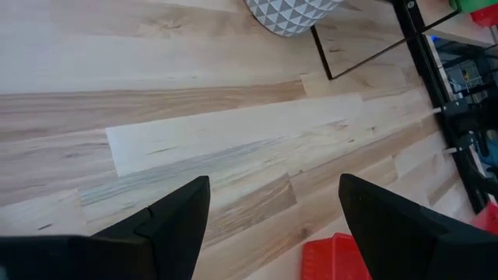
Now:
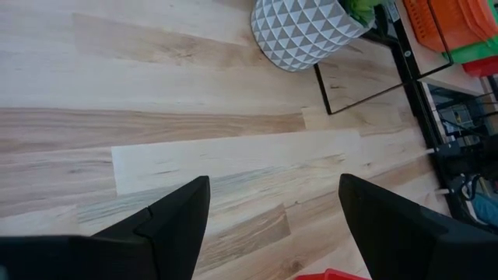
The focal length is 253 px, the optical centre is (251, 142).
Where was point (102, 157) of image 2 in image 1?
[97, 139]
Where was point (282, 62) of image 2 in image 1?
[276, 27]
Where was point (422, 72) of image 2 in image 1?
[426, 24]
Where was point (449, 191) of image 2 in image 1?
[457, 150]
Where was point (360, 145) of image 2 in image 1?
[364, 109]
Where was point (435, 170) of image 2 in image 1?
[442, 130]
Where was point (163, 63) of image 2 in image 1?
[149, 37]
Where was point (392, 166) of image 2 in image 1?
[397, 128]
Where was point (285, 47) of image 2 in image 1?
[278, 10]
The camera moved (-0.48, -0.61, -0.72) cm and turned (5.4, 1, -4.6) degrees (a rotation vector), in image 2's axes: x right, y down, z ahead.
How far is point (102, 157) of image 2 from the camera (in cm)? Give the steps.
Match in image 1: (97, 139)
Lens distortion: small
Corrected for the turn = (97, 139) rotated by (-5.4, -1, 4.6) degrees = (91, 150)
Disparity in x = 91 − 102 = -11 px
Pixels from centre = 91 − 251 = -160 px
Depth = (focal length × move right − pixels from centre × move ahead) / disparity = (253 × (-0.48) − (-160) × (-0.72)) / (-11) = (-121.44 − 115.2) / (-11) = -236.64 / (-11) = 21.5 cm
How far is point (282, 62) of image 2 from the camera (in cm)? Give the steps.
Match in image 1: (276, 27)
Lens distortion: small
Corrected for the turn = (276, 27) rotated by (-5.4, -1, 4.6) degrees = (279, 57)
Disparity in y = 57 − 62 = -5 px, too small to triangulate
Depth by eye ≈ 37.5 cm
